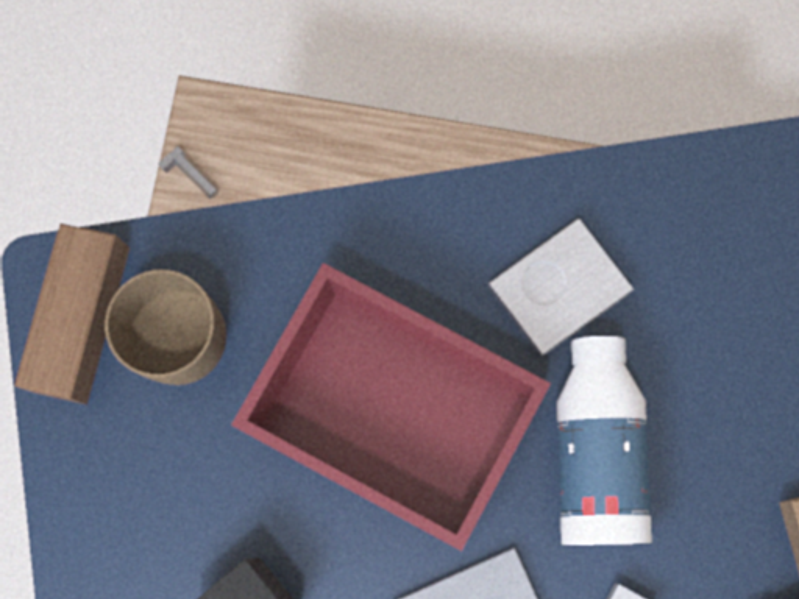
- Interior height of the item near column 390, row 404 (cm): 4.6
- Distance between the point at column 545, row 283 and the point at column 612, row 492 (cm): 13.4
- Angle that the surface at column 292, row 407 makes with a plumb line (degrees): 90
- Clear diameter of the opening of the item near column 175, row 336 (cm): 5.8
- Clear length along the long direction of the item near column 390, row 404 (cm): 13.0
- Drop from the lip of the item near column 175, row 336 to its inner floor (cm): 4.4
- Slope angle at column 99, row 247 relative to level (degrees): 1
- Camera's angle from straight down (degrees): 12
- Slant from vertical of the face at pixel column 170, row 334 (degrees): 90
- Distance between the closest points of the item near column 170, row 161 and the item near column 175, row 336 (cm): 5.7
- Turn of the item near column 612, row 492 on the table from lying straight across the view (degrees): 89
